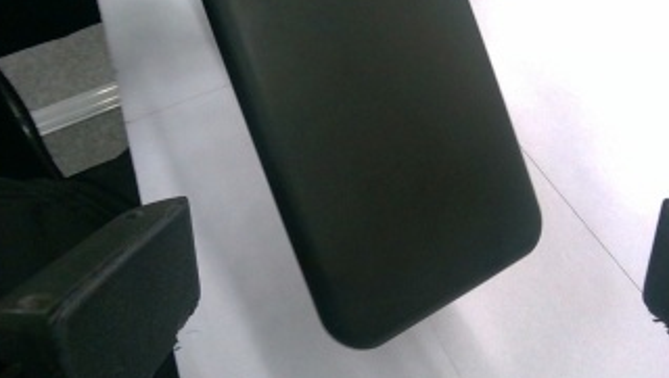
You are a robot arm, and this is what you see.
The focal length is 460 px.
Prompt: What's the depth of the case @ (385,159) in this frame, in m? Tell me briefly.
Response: The camera is separated from the case @ (385,159) by 0.119 meters.

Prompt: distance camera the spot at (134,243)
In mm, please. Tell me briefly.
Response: The camera is separated from the spot at (134,243) by 72 millimeters.

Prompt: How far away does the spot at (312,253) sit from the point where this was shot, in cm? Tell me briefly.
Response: The spot at (312,253) sits 11.2 centimeters from the camera.

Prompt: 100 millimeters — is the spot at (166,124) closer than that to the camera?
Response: No.

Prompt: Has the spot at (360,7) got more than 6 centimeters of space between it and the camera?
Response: Yes.

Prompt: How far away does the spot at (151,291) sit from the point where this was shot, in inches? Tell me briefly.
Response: The spot at (151,291) is at a depth of 3.0 inches.

